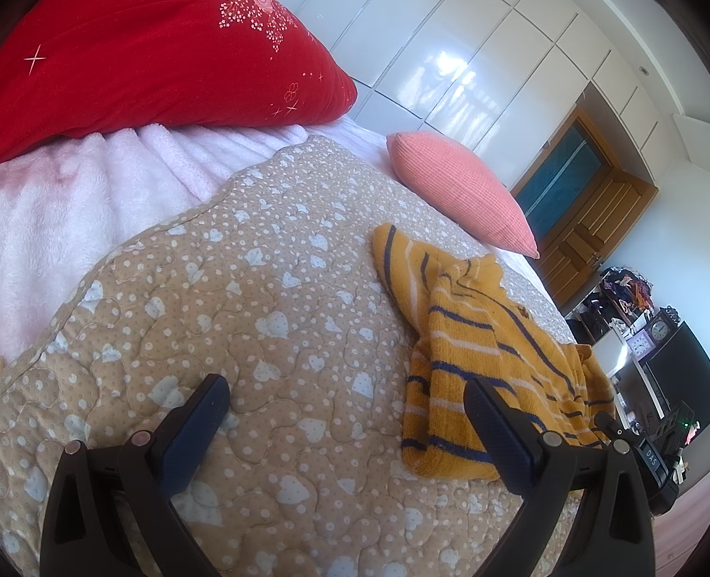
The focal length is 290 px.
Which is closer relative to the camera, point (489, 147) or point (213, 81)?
point (213, 81)

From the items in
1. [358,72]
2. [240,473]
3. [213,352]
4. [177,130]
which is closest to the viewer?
[240,473]

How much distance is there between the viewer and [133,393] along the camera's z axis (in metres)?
0.074

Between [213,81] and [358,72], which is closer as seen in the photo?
[213,81]

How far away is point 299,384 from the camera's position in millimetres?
120

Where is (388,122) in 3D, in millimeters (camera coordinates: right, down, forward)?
(225, -1102, 1651)

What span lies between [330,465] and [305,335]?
0.217 feet

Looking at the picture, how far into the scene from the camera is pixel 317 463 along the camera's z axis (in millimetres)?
97

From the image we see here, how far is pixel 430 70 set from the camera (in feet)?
4.566

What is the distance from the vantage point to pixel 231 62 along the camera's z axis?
189mm

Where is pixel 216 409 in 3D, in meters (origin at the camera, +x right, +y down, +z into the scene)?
(-0.048, 0.042, 0.084)

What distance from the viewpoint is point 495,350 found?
15.6 cm

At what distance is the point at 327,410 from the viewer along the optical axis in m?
0.117

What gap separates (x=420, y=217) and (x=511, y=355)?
286mm

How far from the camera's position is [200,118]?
22.7 centimetres

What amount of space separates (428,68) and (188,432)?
204.6cm

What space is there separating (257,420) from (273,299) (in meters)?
0.067

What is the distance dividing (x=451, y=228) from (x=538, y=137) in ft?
6.160

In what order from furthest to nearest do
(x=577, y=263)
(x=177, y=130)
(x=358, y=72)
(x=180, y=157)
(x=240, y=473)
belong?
(x=577, y=263) → (x=358, y=72) → (x=177, y=130) → (x=180, y=157) → (x=240, y=473)

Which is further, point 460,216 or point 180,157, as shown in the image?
point 460,216

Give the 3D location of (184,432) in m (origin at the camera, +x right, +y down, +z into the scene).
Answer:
(-0.049, 0.041, 0.063)

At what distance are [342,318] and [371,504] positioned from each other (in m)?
0.104

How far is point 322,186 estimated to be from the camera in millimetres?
298
